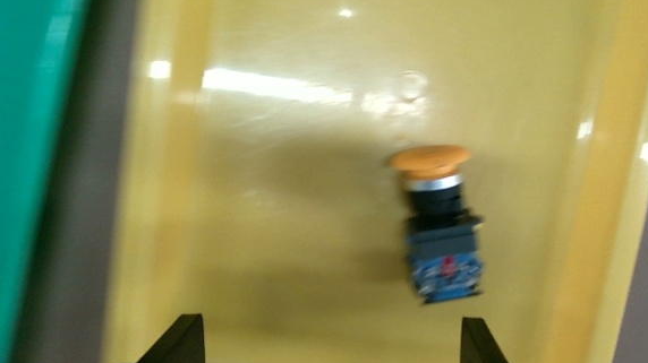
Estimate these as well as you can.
Query: Do you disagree or agree: the gripper isn't to the right of the button at [436, 224] in the wrist camera image.
Result: agree
Query: Which side of the image, left or right, is farther from the button at [436, 224]?
Result: left
